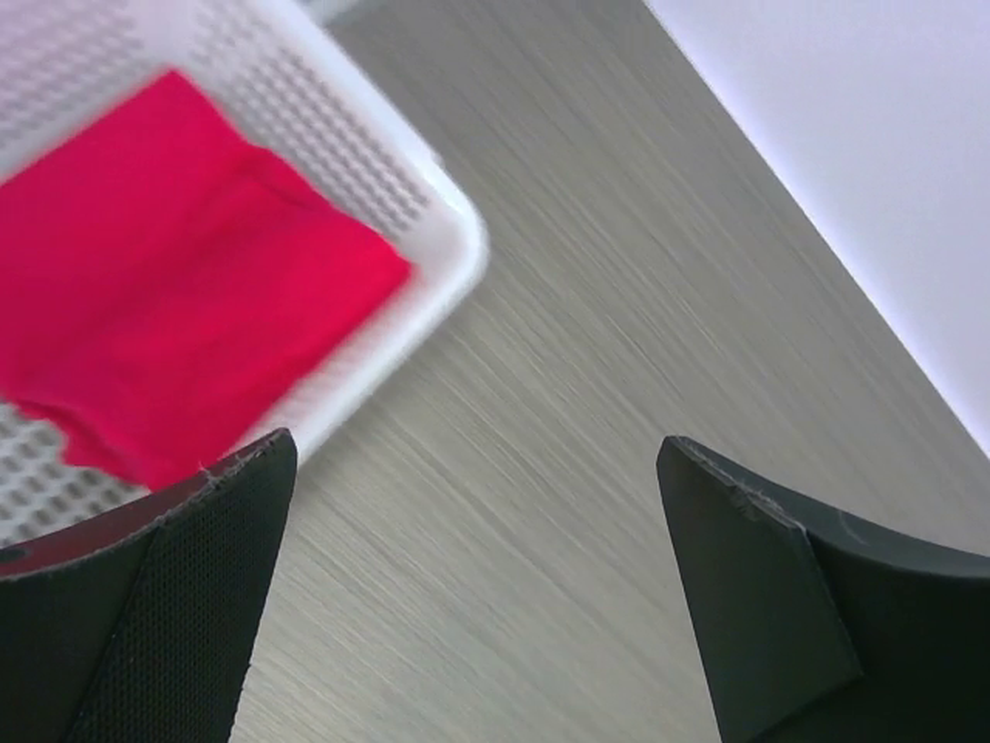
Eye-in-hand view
Best lateral move for the gripper to clear the basket at 73,54: right.
Measured along the camera's axes, the move that sends the red cloth at 180,279 to where the basket at 73,54 is comes to 6 centimetres left, 13 centimetres up and 1 centimetre forward.
